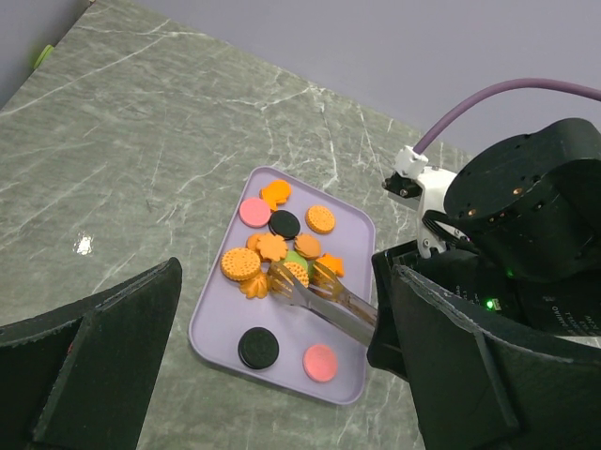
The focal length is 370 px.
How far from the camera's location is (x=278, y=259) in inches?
18.60

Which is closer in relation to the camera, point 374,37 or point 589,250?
point 589,250

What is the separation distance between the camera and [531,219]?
162mm

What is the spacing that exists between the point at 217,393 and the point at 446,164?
2.323ft

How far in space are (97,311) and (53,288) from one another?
1.115 feet

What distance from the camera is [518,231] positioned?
6.55 inches

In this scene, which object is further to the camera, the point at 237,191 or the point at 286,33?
the point at 286,33

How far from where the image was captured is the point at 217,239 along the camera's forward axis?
0.478 metres

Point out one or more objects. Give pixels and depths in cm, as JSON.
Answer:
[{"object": "cookies", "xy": [272, 248], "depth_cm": 47.6}, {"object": "orange cookie", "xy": [297, 273], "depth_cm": 47.5}, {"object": "lavender tray", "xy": [212, 329], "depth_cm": 41.0}]

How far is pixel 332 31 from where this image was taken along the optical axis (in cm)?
70.4

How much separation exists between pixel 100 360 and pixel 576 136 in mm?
194

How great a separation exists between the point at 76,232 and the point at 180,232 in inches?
4.47

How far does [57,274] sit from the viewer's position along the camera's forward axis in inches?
14.73

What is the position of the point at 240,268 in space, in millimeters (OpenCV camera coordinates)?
(-70, 50, 444)

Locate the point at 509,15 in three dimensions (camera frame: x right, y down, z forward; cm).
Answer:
(38.4, -38.7, 66.3)

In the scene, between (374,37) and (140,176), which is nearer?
(140,176)

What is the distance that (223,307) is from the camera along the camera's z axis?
43.0cm

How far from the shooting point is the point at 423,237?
27.4 centimetres
